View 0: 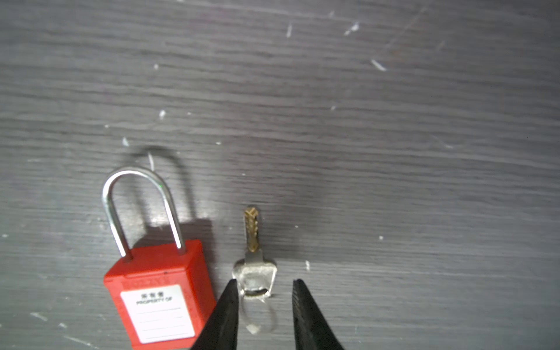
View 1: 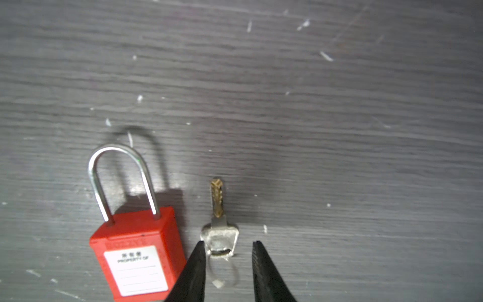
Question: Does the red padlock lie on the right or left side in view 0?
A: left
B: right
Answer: A

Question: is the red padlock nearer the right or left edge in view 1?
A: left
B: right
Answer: A

